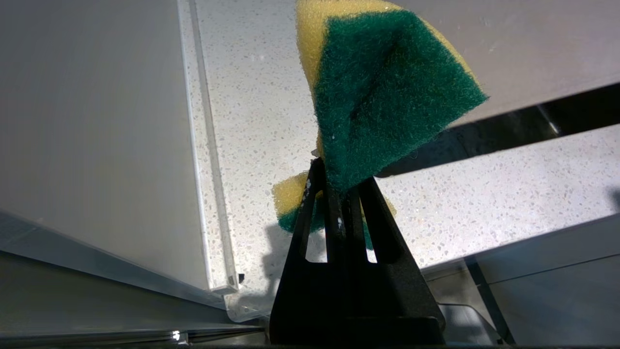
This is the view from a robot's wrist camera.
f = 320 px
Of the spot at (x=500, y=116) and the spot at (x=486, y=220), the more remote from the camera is the spot at (x=500, y=116).
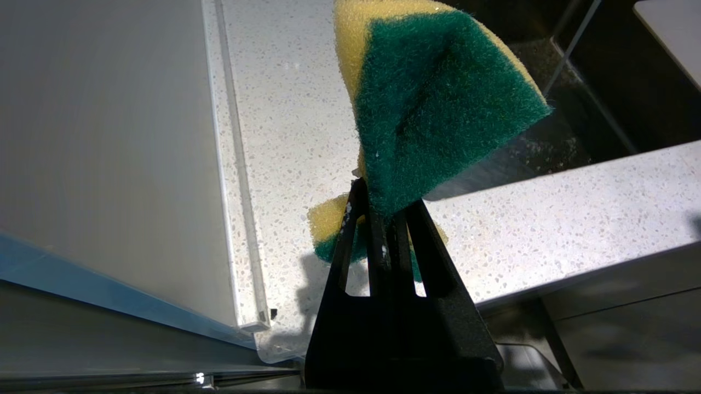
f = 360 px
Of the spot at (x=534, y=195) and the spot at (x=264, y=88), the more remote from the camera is the spot at (x=264, y=88).
